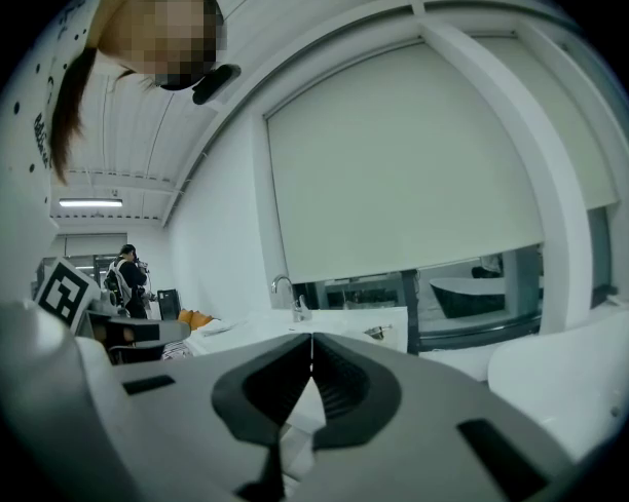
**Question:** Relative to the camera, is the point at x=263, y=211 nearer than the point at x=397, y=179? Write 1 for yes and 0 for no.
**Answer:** 0

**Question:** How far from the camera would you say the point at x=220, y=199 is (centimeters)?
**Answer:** 128.3 cm

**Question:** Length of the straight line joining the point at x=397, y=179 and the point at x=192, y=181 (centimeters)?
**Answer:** 253.1 cm

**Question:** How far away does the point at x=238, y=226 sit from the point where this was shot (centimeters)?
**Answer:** 110.5 cm

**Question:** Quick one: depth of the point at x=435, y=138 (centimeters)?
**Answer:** 57.0 cm

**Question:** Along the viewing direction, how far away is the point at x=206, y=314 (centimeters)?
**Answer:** 157.5 cm

